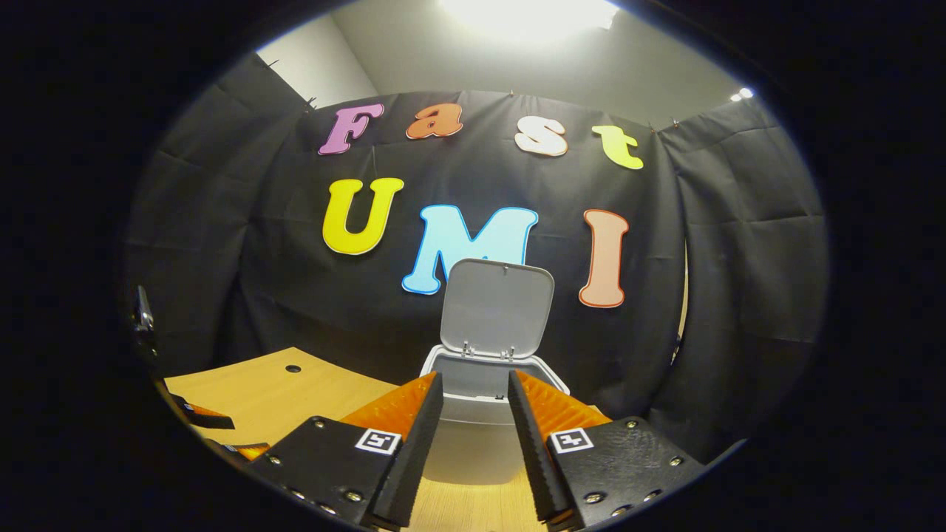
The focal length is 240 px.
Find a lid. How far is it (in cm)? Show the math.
Position in the image: (497, 298)
Endpoints: (444, 302), (547, 317)
Size in the image = sqrt((547 - 444)^2 + (317 - 302)^2) = 104 px
Actual size ≈ 18.9 cm
Depth = focal length * actual size / size in the image = 240 * 18.9 / 104 = 43.6 cm
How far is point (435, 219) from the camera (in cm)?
66.5
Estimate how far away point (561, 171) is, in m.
0.68
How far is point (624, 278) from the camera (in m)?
0.65
